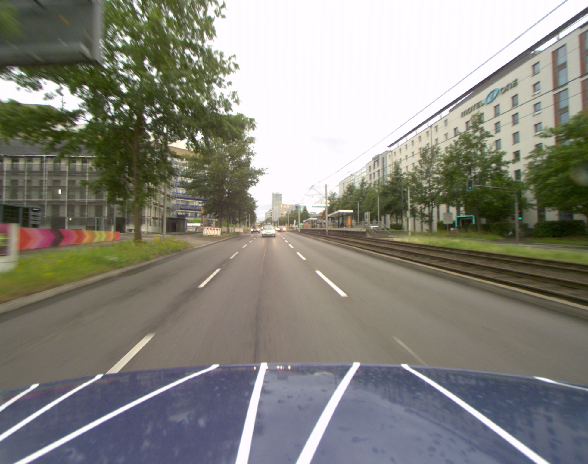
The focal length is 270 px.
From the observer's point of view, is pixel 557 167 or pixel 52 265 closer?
pixel 52 265

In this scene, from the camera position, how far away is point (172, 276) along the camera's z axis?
29.1ft

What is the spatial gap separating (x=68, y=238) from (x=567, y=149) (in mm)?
35736

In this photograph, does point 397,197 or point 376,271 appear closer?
point 376,271

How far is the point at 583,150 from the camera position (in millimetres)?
21162

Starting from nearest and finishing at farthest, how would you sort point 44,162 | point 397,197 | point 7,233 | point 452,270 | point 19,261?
1. point 7,233
2. point 19,261
3. point 452,270
4. point 44,162
5. point 397,197

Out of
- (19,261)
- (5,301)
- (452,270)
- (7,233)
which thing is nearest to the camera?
(5,301)

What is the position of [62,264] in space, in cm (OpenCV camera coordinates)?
(-801, 113, 862)

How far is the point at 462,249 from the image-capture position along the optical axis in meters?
17.7

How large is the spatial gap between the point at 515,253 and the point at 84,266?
18700 mm

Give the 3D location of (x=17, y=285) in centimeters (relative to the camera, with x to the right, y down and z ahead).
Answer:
(-639, 123, 564)

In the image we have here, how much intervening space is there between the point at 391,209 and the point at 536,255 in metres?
49.1

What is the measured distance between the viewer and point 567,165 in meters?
23.1

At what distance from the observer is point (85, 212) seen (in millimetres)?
32932

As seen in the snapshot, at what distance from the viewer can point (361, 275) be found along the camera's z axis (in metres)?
8.66

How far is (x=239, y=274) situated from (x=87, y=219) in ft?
101

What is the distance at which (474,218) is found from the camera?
43.2 m

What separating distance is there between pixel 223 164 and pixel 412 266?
28.6 m

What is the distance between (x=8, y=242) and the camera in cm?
675

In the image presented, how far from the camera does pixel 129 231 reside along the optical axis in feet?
114

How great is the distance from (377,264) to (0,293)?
10.8 meters

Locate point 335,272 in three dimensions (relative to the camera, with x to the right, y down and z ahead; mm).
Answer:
(1273, 1341, 9262)

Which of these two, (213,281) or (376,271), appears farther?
(376,271)
